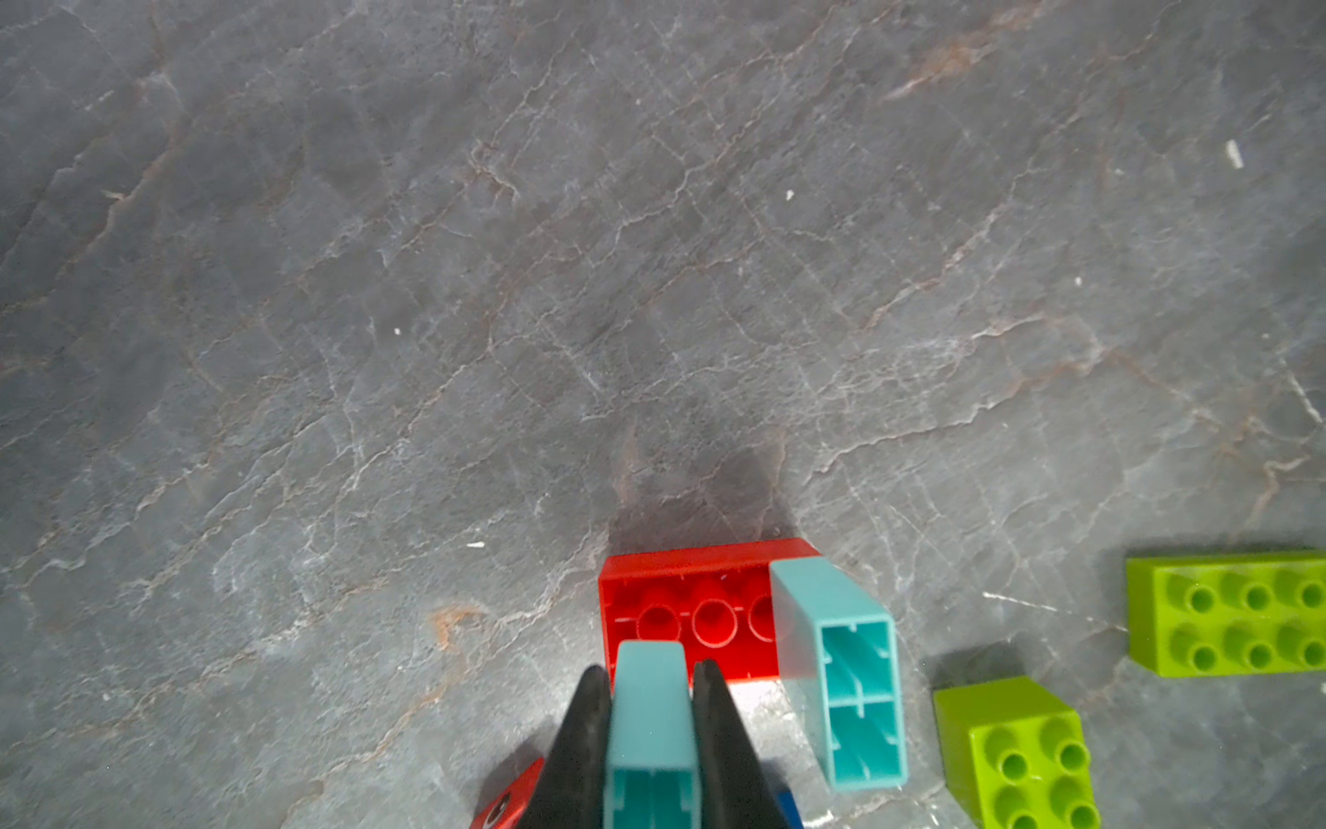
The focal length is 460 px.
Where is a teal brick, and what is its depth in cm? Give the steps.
Pixel: (652, 725)
Endpoints: (609, 735), (695, 735)
Span in pixels = 695 − 609 = 86 px
True span ≈ 1.3 cm
Depth = focal length × true span / span in pixels = 460 × 1.3 / 86 = 7.0 cm
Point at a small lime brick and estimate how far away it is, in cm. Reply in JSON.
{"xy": [1020, 753], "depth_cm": 12.9}
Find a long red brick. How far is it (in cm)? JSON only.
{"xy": [688, 609], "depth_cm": 13.2}
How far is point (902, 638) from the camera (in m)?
0.152
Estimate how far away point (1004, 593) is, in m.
0.152
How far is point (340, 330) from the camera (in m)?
0.156
